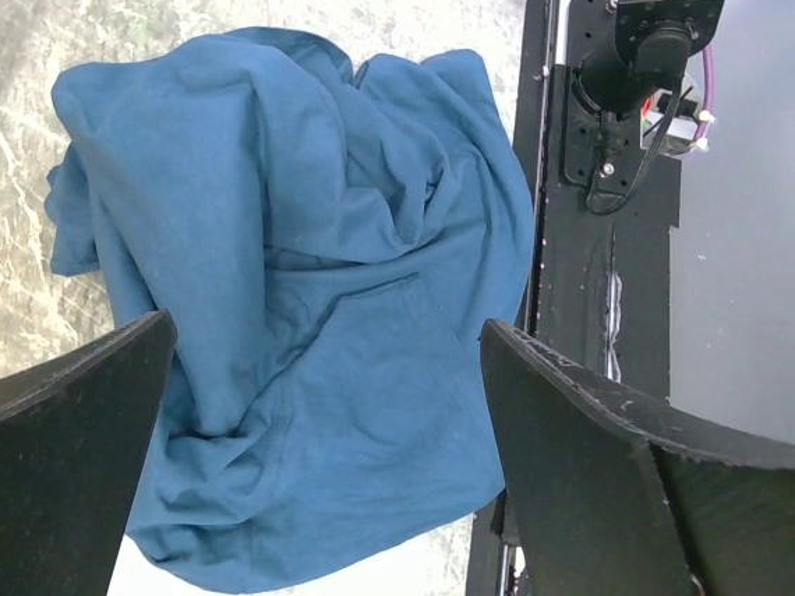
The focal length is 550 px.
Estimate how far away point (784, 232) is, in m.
0.48
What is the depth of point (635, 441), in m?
0.07
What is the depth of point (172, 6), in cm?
45.4
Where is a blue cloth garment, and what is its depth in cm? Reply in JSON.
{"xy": [325, 219], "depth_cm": 36.0}
